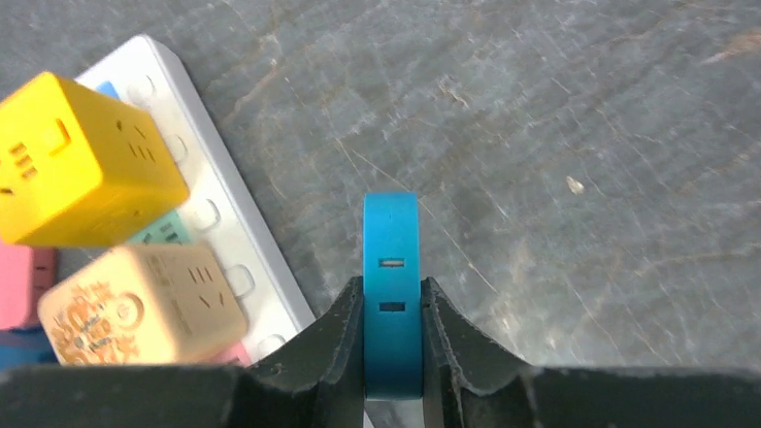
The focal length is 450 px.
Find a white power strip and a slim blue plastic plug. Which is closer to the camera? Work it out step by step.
White power strip: pixel (226, 219), depth ≈ 24.1 cm
Slim blue plastic plug: pixel (391, 234), depth ≈ 12.8 cm
Compare the depths: 12.8 < 24.1
Closer to the camera: slim blue plastic plug
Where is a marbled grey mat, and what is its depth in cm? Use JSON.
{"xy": [634, 140], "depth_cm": 23.8}
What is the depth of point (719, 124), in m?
0.23
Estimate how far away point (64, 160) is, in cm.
18.9
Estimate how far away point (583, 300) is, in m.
0.24
